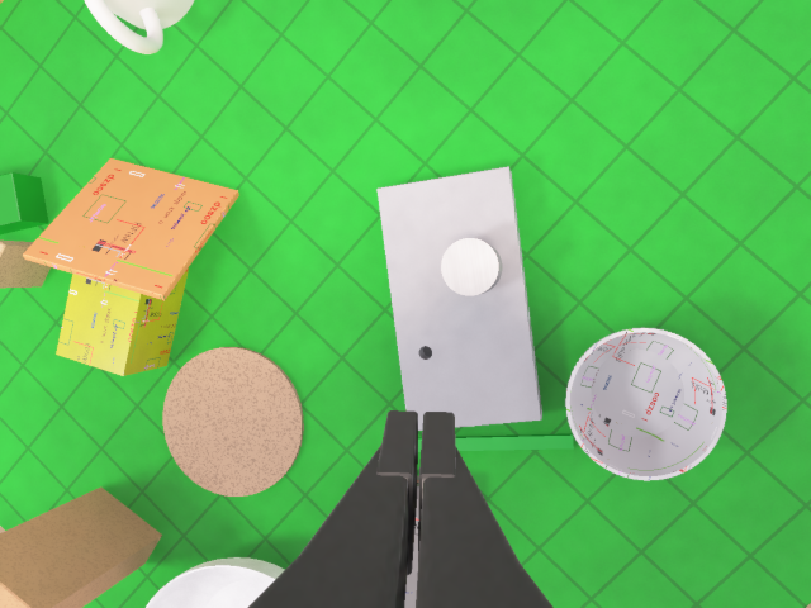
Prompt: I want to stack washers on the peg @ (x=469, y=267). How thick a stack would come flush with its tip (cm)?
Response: 2.6

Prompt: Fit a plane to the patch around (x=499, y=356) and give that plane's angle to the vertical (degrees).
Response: 90

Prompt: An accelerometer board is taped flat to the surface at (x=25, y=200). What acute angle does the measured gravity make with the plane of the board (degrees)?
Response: 0

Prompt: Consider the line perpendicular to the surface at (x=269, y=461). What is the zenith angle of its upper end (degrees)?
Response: 0

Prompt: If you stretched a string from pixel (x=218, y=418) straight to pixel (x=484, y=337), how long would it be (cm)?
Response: 19.5

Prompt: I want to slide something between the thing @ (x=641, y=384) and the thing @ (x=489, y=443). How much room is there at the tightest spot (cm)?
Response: 1.6

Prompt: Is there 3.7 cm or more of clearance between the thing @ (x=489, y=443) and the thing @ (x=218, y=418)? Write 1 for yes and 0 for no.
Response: 1

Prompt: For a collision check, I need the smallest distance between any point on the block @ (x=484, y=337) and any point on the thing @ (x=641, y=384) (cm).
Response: 1.9

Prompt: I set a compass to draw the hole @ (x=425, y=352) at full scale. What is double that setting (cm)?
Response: 0.8

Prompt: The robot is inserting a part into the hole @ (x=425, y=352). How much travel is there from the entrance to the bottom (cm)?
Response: 1.4

